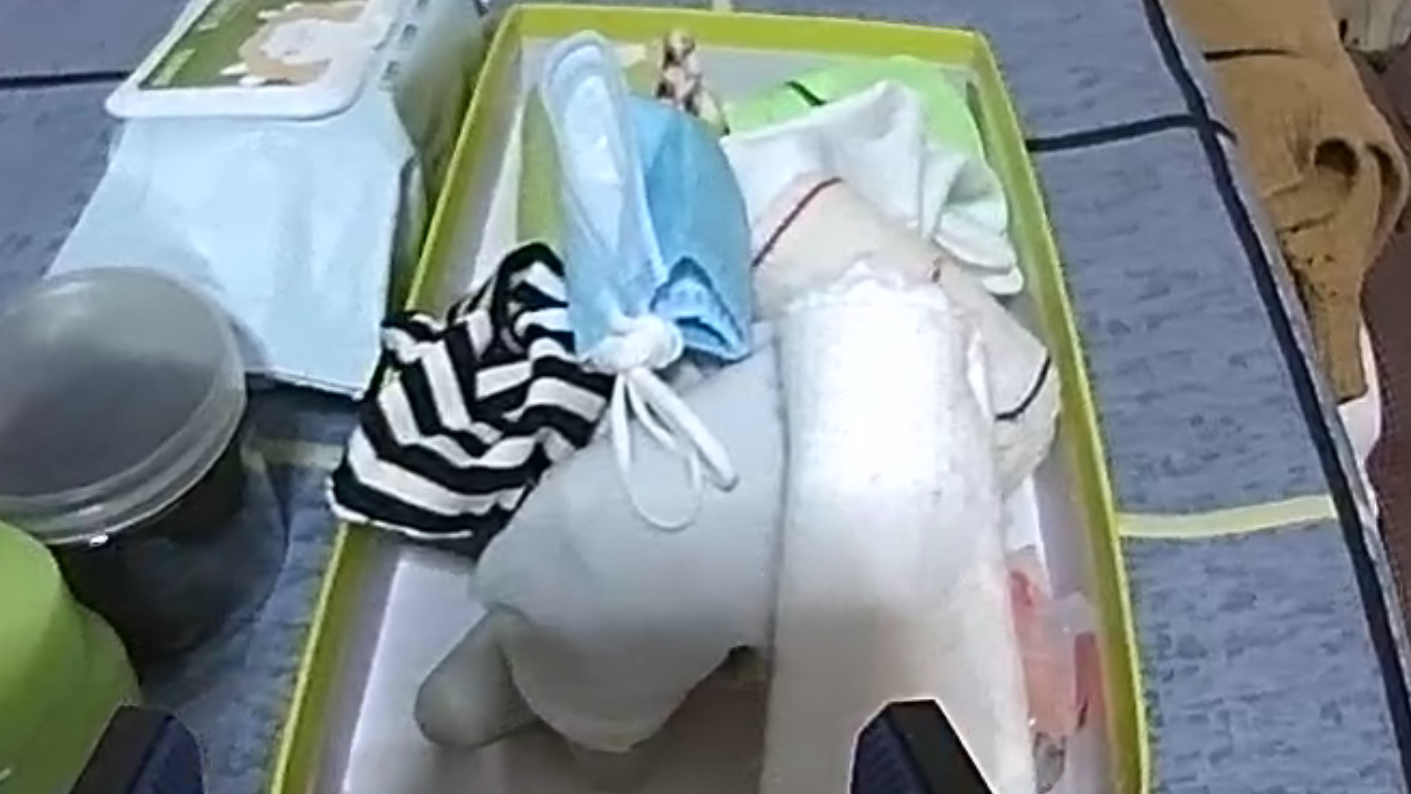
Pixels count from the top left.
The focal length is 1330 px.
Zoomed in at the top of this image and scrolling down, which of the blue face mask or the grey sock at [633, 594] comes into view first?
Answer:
the blue face mask
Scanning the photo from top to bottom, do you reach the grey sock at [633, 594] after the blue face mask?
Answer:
yes
